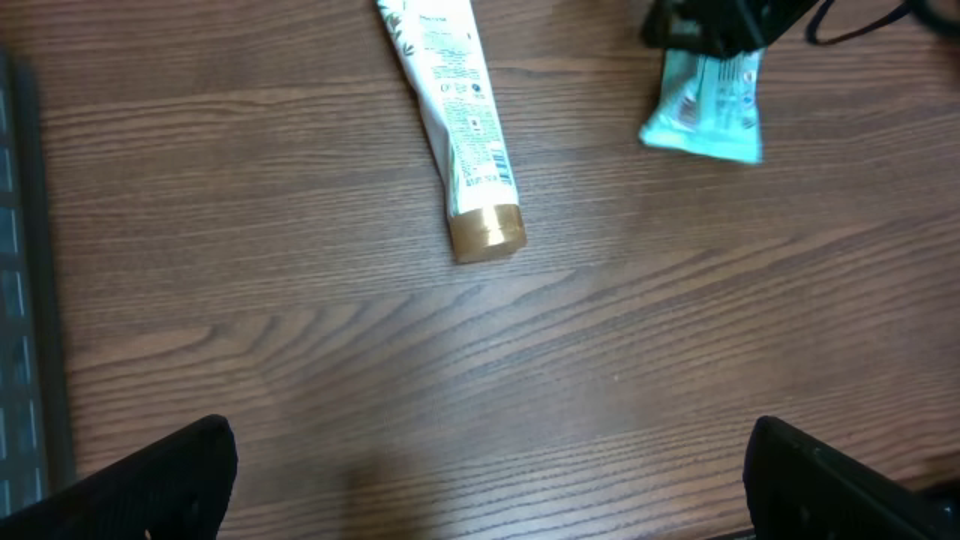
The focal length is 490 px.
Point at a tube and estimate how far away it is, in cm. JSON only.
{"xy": [431, 24], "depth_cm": 33.1}
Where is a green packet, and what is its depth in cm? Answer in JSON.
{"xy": [705, 120], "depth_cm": 35.6}
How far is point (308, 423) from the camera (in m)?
0.328
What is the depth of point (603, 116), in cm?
37.0
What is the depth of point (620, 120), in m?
0.371
